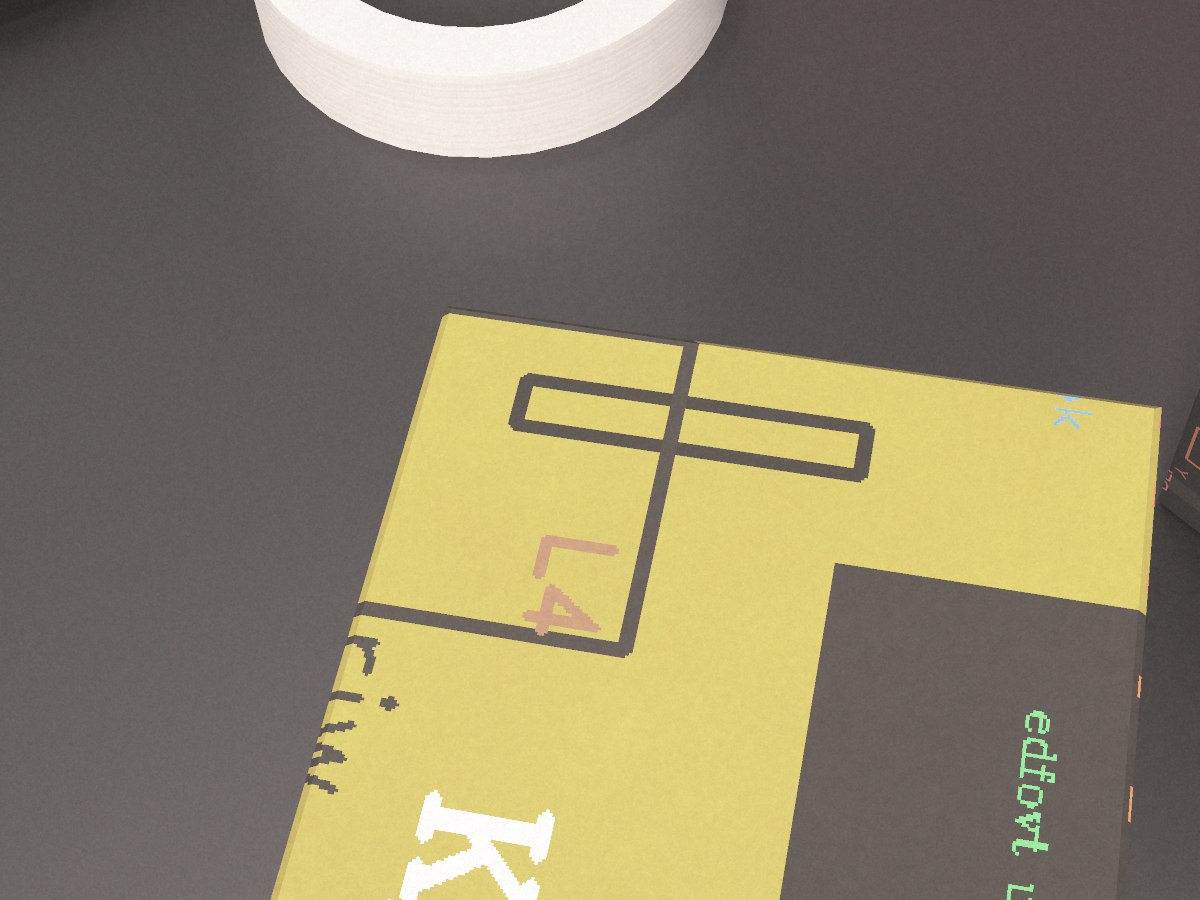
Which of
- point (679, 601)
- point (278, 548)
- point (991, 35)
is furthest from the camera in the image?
point (991, 35)

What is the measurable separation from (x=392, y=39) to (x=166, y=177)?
5.5cm

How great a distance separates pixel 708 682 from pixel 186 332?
23.6 cm

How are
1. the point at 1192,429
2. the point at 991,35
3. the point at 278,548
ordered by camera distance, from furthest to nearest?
1. the point at 991,35
2. the point at 278,548
3. the point at 1192,429

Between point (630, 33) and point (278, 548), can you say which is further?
point (630, 33)

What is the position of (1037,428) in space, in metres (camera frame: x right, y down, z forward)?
(0.040, -0.002, 0.192)

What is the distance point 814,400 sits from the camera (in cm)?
19.4

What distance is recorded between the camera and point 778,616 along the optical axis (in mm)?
183

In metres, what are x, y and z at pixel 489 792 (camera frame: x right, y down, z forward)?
(-0.009, 0.029, 0.175)

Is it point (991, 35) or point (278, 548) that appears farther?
point (991, 35)

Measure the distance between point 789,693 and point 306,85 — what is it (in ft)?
0.883

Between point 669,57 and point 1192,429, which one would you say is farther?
point 669,57

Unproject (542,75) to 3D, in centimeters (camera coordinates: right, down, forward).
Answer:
(-1.1, -7.2, 39.6)

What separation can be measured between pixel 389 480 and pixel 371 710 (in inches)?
7.77

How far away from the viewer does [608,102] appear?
0.410m

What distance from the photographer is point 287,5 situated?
0.405m

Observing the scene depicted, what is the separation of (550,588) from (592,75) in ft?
0.761

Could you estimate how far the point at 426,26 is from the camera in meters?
0.401

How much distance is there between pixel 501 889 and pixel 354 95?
263mm

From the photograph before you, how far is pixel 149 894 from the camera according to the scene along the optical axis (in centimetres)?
33.6

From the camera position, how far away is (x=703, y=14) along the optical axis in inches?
16.37

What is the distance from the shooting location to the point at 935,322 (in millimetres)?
388

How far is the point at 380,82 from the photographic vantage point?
0.401 m
